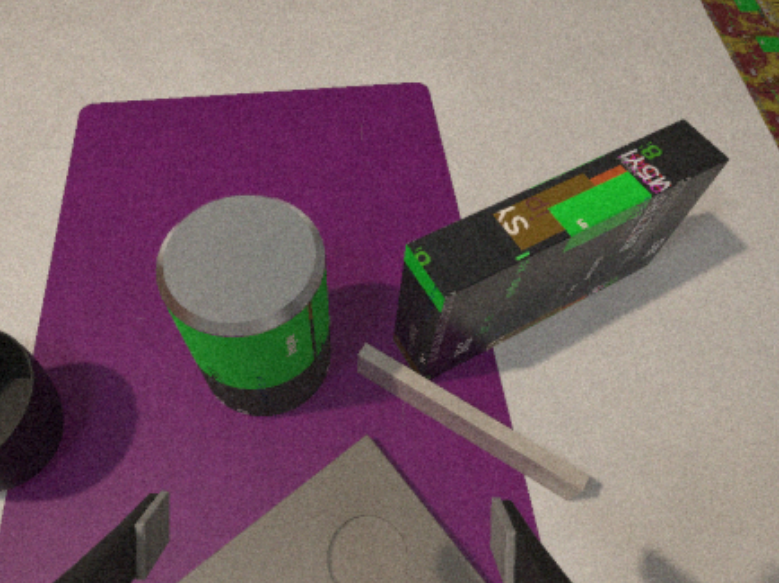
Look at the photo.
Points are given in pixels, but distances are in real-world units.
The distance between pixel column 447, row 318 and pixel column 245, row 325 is 0.10 m.
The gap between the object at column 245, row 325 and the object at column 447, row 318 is 0.04 m.
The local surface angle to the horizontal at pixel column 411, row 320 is 90 deg.
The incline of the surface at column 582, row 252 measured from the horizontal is 90 deg.
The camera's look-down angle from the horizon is 60 deg.
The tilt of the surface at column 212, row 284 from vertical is 90 deg.
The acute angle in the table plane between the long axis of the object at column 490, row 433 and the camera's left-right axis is 31 deg.
